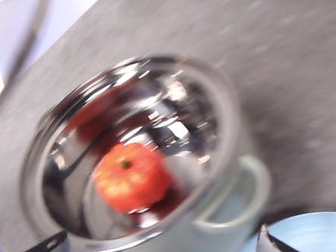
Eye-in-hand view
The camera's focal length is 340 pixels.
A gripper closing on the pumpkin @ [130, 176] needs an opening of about 77mm.
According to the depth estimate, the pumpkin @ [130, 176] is 351mm from the camera.
